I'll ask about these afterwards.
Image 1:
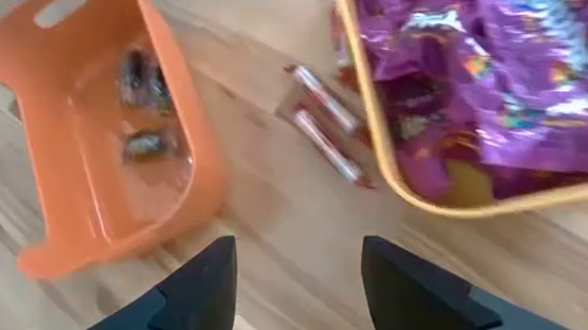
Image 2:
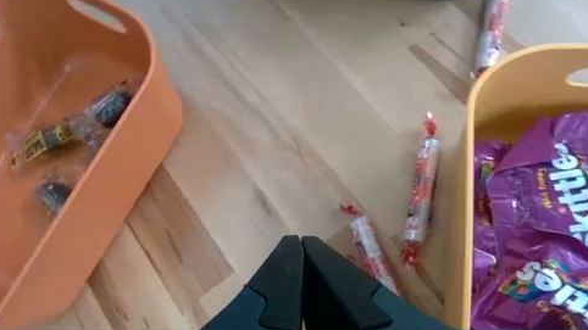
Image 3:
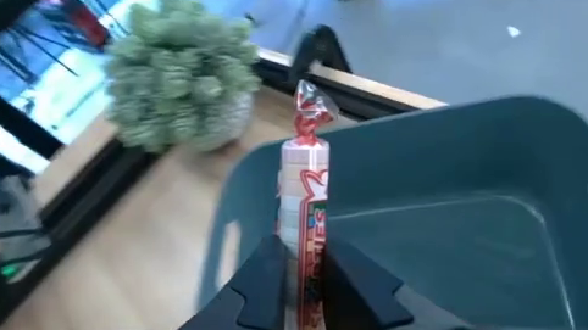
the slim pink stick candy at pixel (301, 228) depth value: 3.8 inches
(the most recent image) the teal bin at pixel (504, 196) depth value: 10.4 inches
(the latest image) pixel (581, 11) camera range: 56.2 inches
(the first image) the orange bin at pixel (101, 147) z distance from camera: 13.1 inches
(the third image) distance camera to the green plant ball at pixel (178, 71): 12.2 inches
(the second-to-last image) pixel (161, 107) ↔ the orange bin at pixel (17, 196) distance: 5.7 inches
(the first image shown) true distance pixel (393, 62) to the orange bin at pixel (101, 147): 9.9 inches
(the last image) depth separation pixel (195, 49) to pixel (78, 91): 88.5 inches
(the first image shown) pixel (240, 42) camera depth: 12.6 inches
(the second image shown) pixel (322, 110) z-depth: 10.6 inches
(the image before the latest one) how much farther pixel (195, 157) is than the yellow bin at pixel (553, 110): 2.3 inches
